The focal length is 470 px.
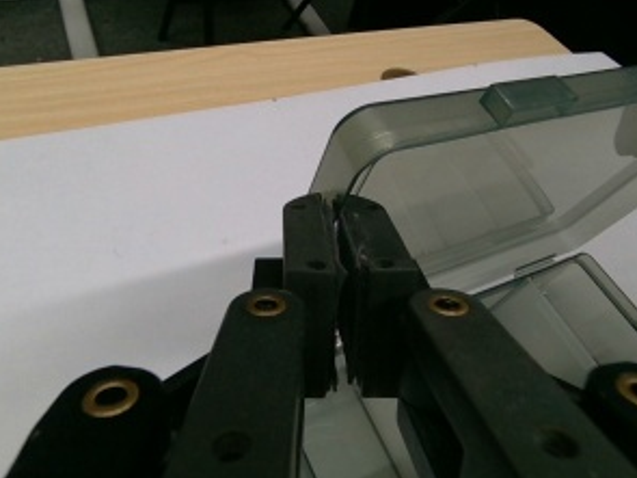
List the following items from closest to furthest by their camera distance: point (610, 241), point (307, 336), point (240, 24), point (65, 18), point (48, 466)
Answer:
point (48, 466), point (307, 336), point (610, 241), point (65, 18), point (240, 24)

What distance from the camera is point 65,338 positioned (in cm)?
21.6

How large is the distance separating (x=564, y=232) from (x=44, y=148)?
1.007 ft

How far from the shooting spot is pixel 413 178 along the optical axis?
0.16 metres

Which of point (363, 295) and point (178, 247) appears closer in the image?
point (363, 295)

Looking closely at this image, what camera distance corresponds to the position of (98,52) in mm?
1296

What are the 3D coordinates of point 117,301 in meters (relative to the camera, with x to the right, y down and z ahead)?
(-0.102, 0.032, 0.232)

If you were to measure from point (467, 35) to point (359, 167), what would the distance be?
19.02 inches

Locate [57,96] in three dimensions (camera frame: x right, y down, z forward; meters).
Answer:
(-0.191, -0.104, 0.331)

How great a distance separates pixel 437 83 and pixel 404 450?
0.30 metres

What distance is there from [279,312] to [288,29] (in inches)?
66.06

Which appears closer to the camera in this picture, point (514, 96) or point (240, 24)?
point (514, 96)

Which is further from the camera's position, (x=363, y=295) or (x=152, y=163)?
(x=152, y=163)

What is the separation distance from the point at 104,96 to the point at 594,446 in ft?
1.22

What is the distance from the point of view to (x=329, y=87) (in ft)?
1.34

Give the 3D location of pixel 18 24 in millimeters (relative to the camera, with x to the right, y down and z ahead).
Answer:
(-868, -619, 1298)

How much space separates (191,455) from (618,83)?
161mm

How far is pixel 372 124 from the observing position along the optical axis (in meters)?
0.10

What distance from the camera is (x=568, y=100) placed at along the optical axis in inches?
5.05

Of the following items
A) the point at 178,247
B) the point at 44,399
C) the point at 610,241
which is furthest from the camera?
the point at 610,241

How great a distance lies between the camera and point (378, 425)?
8.85 inches

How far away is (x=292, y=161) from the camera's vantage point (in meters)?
0.32

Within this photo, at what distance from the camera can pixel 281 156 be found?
0.32 m
